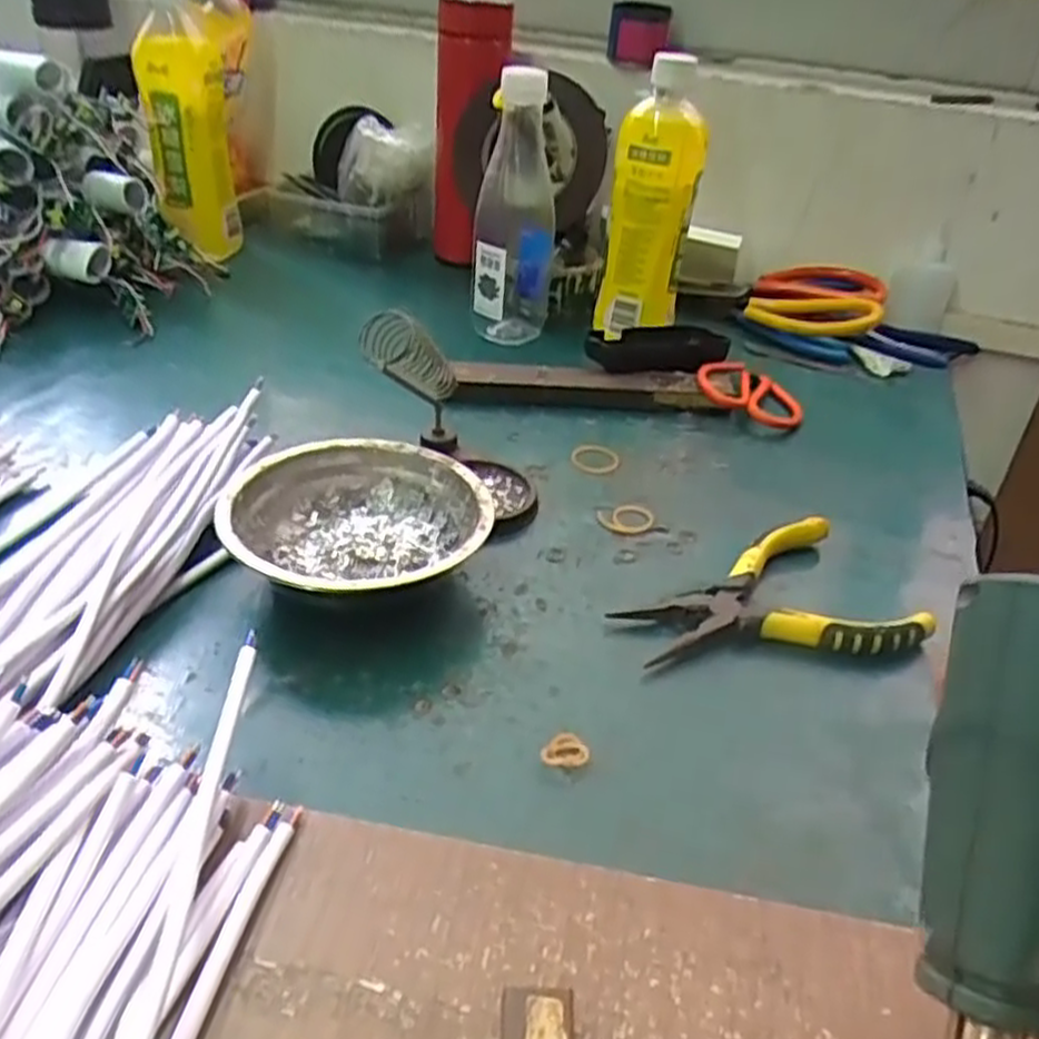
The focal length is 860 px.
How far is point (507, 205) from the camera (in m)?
0.615
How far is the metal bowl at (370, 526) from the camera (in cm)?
42.6
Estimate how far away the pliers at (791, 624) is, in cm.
43.3
